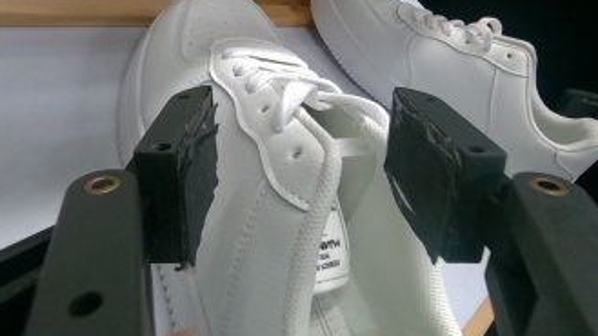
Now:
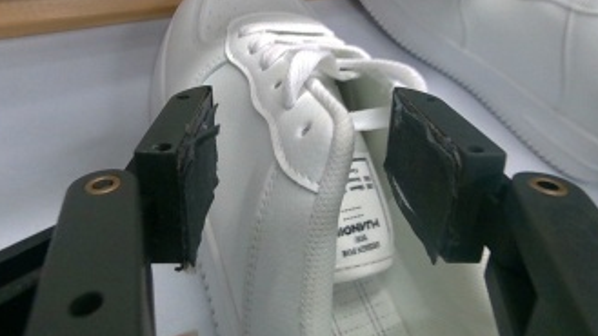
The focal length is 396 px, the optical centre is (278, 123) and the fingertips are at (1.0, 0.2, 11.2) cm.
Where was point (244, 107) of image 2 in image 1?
[229, 126]
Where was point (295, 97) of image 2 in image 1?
[284, 122]
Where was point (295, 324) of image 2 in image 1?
[278, 331]
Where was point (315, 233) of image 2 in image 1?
[303, 247]
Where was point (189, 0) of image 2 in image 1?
[170, 16]
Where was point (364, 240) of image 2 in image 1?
[326, 258]
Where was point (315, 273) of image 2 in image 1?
[300, 284]
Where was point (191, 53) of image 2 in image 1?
[172, 68]
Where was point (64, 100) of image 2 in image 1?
[27, 99]
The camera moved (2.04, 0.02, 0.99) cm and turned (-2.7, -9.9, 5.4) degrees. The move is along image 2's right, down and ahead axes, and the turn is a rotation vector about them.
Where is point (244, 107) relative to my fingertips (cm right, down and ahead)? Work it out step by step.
Match in image 1: (229, 126)
Lens distortion: small
Without the rotation = (229, 126) rotated by (2.7, 9.9, -5.4) degrees = (297, 109)
Parallax in x = 297 − 244 = 53 px
Pixels from centre = 297 − 278 = 19 px
Depth = (focal length × move right − pixels from centre × move ahead) / parallax = (396 × 2.04 − 19 × 0.99) / 53 = (807.84 − 18.81) / 53 = 789.03 / 53 = 14.9 cm
Right of the camera = (x − centre x) × depth / focal length = (244 − 278) × 14.9 / 396 = -1.3 cm
Down from the camera = (y − centre y) × depth / focal length = (107 − 123) × 14.9 / 396 = -0.6 cm
From the fingertips = (right, down, depth) − fingertips = (-1.3, -0.6, 14.9) − (1.0, 0.2, 11.2) = (-2.3, -0.8, 3.7) cm
Is that point where the fingertips would close? no
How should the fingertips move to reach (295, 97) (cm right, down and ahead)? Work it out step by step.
Match in image 1: (284, 122)
Lens distortion: small
Without the rotation = (284, 122) rotated by (2.7, 9.9, -5.4) degrees = (352, 99)
Parallax in x = 352 − 295 = 57 px
Pixels from centre = 352 − 278 = 74 px
Depth = (focal length × move right − pixels from centre × move ahead) / parallax = (396 × 2.04 − 74 × 0.99) / 57 = (807.84 − 73.26) / 57 = 734.58 / 57 = 12.9 cm
Right of the camera = (x − centre x) × depth / focal length = (295 − 278) × 12.9 / 396 = 0.6 cm
Down from the camera = (y − centre y) × depth / focal length = (97 − 123) × 12.9 / 396 = -0.8 cm
From the fingertips = (right, down, depth) − fingertips = (0.6, -0.8, 12.9) − (1.0, 0.2, 11.2) = (-0.4, -1.0, 1.7) cm
Is that point where the fingertips would close? no
